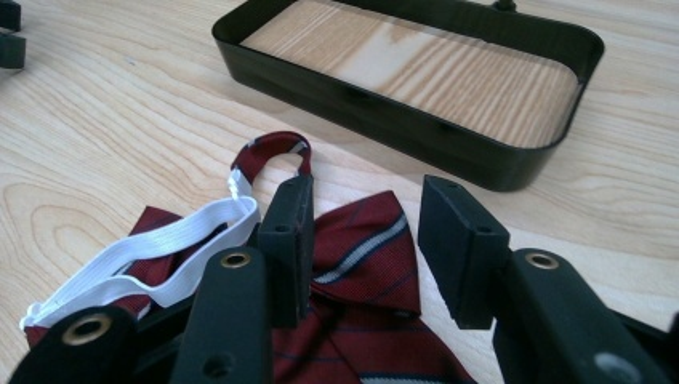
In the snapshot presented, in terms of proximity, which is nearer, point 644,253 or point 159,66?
point 644,253

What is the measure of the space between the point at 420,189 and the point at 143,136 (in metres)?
0.16

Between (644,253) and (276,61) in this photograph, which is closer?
(644,253)

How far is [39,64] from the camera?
259mm

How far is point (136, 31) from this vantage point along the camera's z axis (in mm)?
275

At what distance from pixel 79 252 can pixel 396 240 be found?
0.482ft

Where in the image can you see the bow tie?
(361, 240)

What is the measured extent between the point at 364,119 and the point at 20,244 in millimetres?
179

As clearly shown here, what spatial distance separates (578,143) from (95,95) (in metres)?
0.29

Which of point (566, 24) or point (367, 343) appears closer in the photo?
point (367, 343)

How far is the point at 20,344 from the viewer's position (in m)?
0.14

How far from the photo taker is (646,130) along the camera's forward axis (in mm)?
173

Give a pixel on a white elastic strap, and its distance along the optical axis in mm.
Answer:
(159, 240), 130 mm

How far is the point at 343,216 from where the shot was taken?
0.493 feet

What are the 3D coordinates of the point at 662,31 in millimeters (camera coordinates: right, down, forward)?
(201, -100, 216)

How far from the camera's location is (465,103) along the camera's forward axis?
0.596 feet

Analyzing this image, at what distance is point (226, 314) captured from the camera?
0.06m

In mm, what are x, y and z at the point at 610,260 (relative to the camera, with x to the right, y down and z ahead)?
(109, 27, 138)

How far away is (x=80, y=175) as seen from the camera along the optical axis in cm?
19.0
